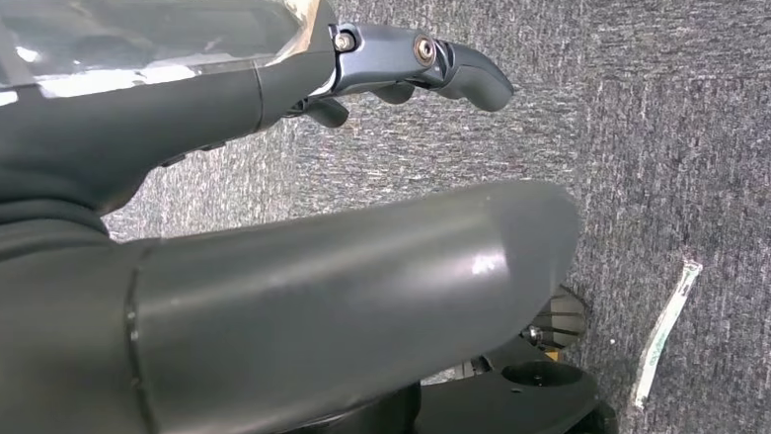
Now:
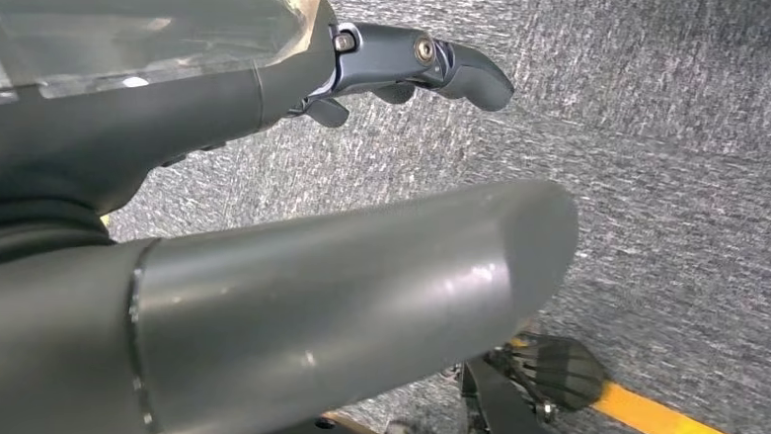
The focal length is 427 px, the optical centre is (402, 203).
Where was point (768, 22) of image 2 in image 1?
out of view
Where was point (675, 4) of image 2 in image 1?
out of view
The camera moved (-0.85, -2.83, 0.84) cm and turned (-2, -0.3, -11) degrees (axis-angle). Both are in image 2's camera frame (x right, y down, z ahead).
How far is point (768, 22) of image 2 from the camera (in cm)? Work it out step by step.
Match in image 1: out of view, so can't triangulate
Depth by eye ≈ 23.7 cm
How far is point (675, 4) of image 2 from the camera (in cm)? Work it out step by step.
Match in image 1: out of view, so can't triangulate
Depth by eye ≈ 25.4 cm
